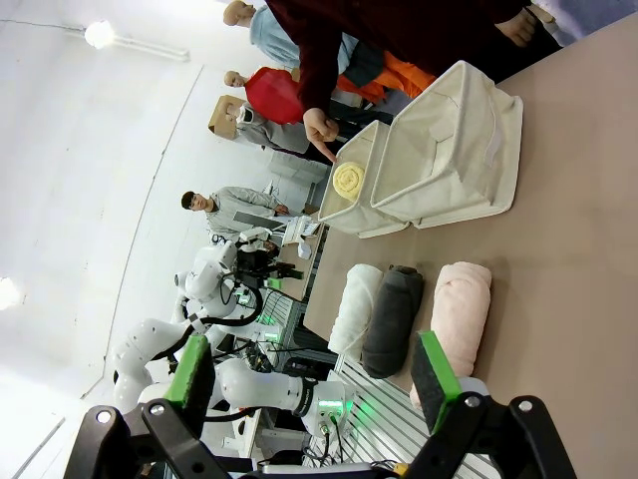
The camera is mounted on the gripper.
Which is nearer to the camera, would you say: the dark grey towel at pixel column 400, row 294 or the yellow towel at pixel column 349, row 174? Return JSON.
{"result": "dark grey towel"}
Looking at this picture, how long is the dark grey towel at pixel column 400, row 294 (centimeters)? Return JSON.
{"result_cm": 20.8}
What depth does the camera see the white towel at pixel column 349, row 329 at (centimeters)? Return JSON.
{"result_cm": 77.1}
